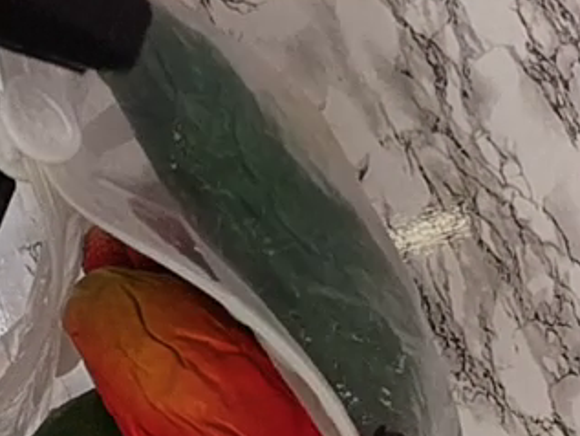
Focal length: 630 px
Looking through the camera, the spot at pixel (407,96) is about 0.34 m away.
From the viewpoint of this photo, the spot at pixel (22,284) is 0.30 m away.
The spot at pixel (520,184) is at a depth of 0.34 m.
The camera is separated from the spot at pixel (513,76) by 0.35 m.
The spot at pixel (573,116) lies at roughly 0.36 m from the camera.
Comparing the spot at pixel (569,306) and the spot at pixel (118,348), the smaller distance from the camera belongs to the spot at pixel (118,348).
